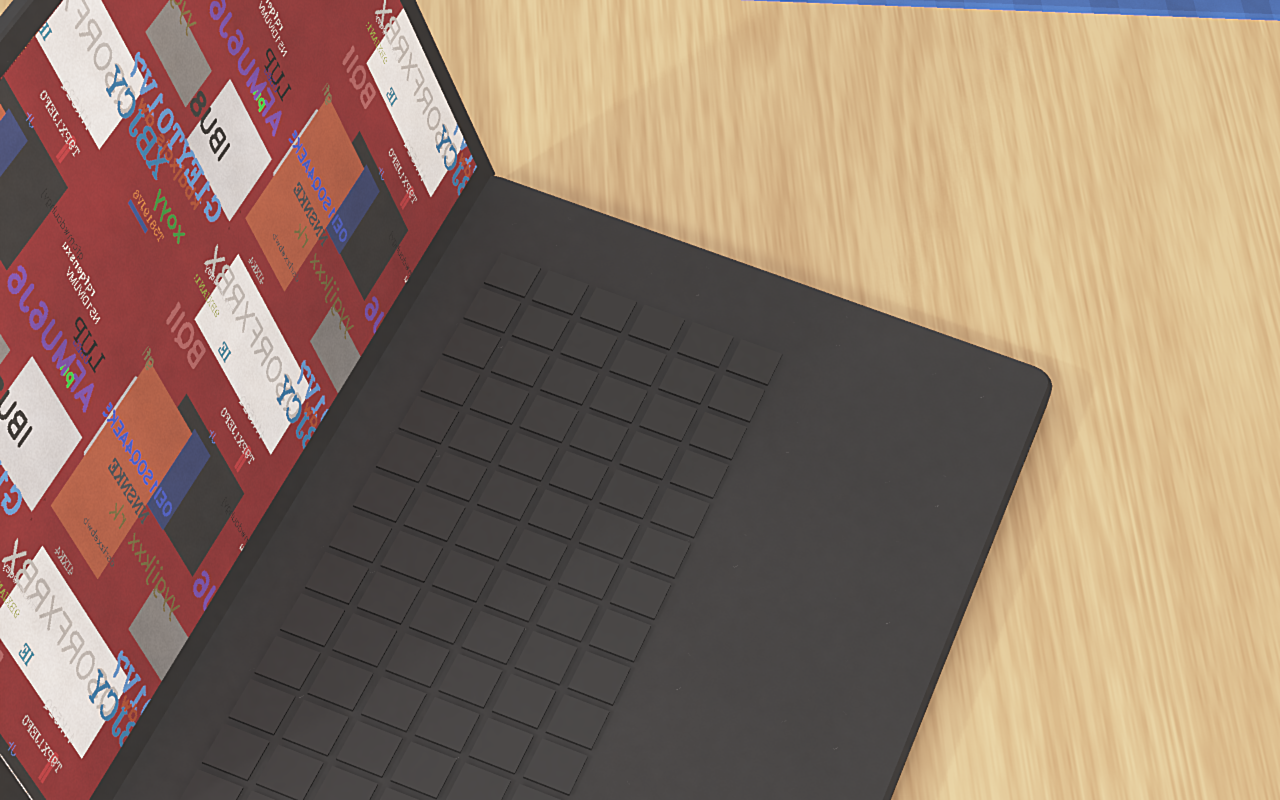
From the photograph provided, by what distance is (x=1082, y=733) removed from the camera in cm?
100.1

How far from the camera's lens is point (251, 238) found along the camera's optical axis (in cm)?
99.0

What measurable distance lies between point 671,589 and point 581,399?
3.40 inches

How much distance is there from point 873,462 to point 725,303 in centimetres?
8.7

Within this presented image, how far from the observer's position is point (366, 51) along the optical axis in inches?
41.23

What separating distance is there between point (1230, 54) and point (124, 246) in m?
0.51

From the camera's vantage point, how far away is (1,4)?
1.17m

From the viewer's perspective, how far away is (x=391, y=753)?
3.128ft

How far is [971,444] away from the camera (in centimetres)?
106.2

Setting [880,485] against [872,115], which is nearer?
[880,485]

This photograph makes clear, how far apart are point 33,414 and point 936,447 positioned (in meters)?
0.33

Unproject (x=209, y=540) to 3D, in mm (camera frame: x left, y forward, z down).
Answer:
(141, 974, 46)

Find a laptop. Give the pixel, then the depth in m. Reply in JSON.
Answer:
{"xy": [436, 450], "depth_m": 1.035}

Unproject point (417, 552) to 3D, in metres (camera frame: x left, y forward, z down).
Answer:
(0.075, 1.005, 0.052)

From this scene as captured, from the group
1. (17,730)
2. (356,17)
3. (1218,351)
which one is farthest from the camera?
(1218,351)

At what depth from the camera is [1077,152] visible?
1179 mm

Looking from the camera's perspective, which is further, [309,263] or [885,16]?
[885,16]

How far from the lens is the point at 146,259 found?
942 millimetres
